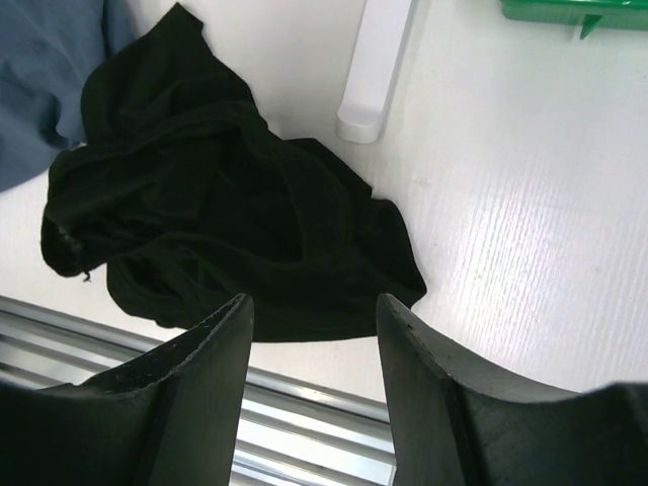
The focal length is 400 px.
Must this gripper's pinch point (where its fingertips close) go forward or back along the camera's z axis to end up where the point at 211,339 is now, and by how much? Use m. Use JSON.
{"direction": "back", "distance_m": 0.052}

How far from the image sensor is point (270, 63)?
0.969 feet

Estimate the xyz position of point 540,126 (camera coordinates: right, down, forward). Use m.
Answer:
(0.144, -0.080, 0.261)

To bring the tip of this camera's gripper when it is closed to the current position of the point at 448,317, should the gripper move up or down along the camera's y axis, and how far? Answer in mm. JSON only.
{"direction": "down", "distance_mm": 32}

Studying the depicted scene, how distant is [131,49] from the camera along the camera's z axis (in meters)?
0.292

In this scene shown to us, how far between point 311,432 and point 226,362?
25.8 cm

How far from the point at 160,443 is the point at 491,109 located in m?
0.277

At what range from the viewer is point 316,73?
28.9 centimetres

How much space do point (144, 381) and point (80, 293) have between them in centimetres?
35.1

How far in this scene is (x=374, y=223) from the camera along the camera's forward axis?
0.269 meters

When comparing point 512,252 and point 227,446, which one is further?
point 512,252

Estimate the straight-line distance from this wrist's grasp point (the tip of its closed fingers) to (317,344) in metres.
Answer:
0.178

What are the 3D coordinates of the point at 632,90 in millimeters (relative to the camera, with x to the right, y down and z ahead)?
(194, -98, 247)

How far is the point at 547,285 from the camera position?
27.3 centimetres

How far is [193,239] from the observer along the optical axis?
247 mm

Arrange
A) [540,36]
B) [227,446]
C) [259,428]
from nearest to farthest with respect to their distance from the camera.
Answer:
1. [227,446]
2. [540,36]
3. [259,428]

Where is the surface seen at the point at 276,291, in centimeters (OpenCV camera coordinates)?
(-3.2, 3.0, 26.7)

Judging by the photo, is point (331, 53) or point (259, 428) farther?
point (259, 428)

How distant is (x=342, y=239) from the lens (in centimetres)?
24.1

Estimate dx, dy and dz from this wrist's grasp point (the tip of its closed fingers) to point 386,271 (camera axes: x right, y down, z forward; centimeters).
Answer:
(4.7, -0.2, 12.7)

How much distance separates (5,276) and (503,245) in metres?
0.448

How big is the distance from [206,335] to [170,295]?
0.217 metres

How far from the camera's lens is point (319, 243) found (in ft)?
0.738

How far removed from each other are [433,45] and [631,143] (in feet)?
0.467

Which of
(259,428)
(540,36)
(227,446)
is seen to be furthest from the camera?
(259,428)

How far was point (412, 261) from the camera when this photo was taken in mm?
284
